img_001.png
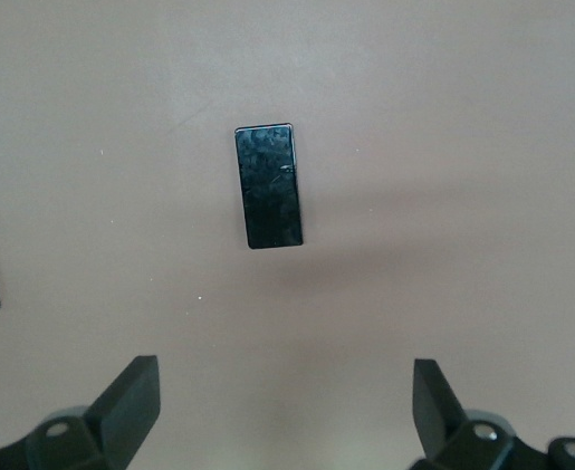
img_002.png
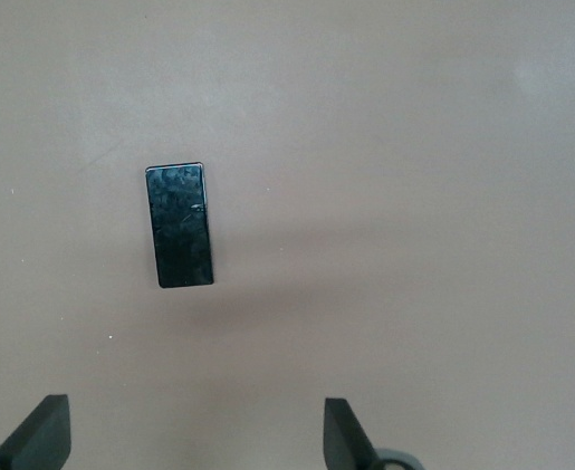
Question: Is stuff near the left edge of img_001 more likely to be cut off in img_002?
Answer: Yes

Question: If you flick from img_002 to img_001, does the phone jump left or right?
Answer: Right

